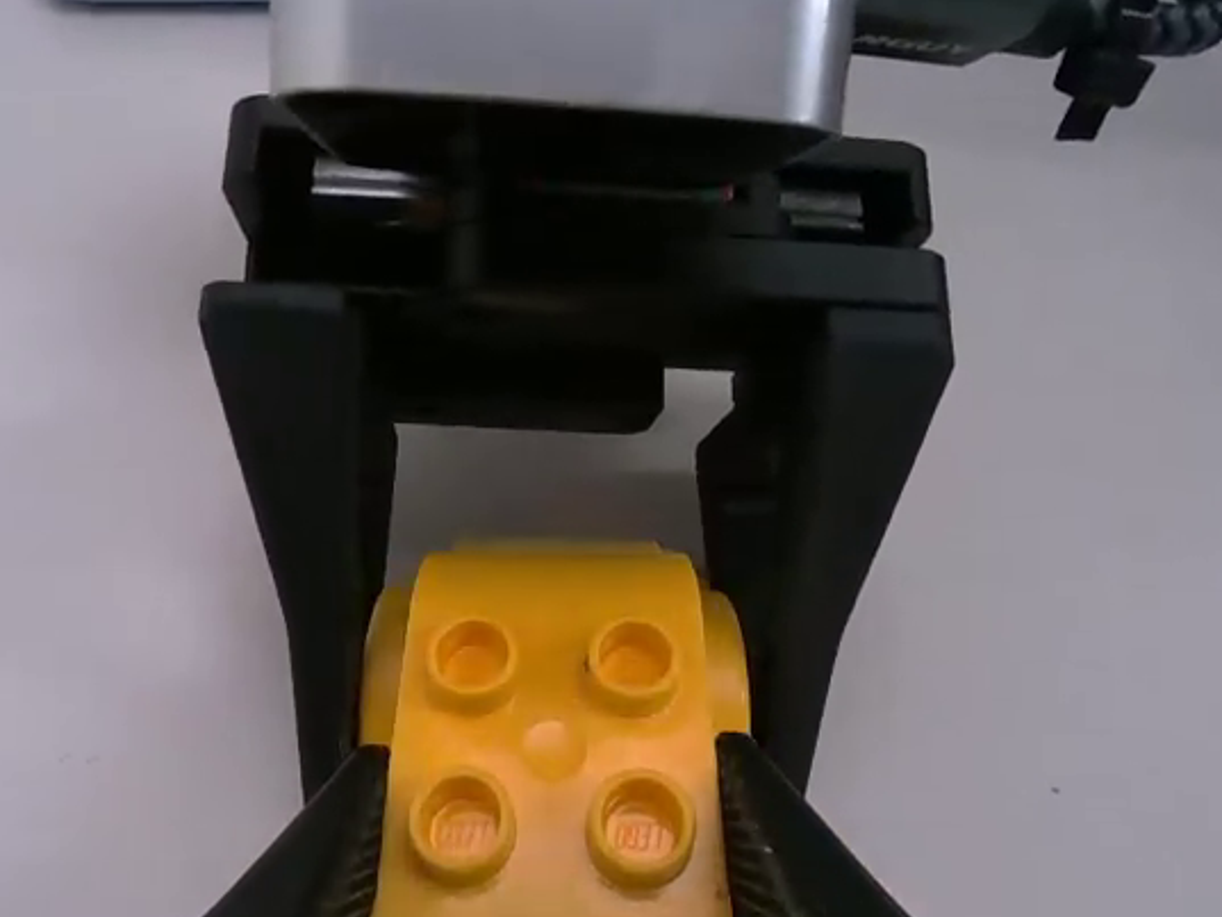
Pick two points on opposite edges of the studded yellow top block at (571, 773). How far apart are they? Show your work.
True size ~ 3.2 cm
Endpoints: (387, 773), (717, 773)
Size in the image = 717 - 387 = 330 px
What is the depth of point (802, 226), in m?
0.13
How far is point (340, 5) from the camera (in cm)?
7.0
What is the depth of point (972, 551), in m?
0.18
